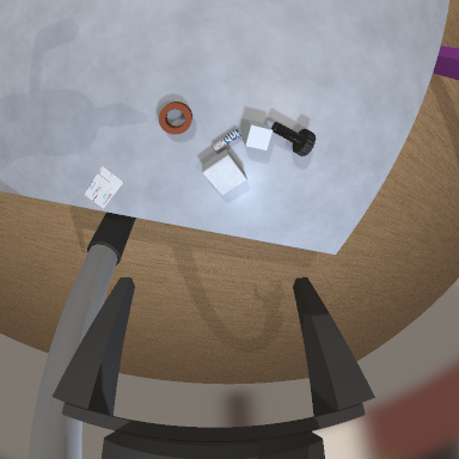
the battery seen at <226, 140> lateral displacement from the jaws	Right by 21mm.
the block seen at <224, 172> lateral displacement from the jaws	Right by 17mm.
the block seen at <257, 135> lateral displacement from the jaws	Right by 68mm.
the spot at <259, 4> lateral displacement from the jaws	Right by 70mm.
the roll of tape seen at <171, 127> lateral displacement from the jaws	Left by 69mm.
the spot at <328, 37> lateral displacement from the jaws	Right by 188mm.
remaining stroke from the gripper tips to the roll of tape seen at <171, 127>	290mm.
